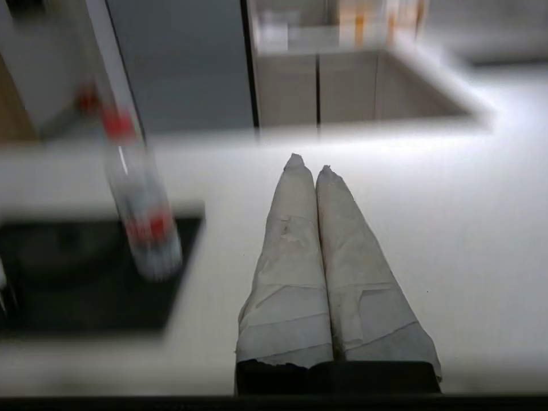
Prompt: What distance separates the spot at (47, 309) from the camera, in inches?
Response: 18.2 in.

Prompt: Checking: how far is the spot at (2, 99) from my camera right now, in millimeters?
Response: 2604 mm.

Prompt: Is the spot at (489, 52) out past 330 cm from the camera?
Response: No.

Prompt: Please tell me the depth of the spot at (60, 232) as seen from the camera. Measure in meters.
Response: 0.558 m.

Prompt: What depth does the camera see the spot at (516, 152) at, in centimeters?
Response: 69.2 cm.

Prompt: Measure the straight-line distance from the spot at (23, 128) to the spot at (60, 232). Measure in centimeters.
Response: 280.1 cm.

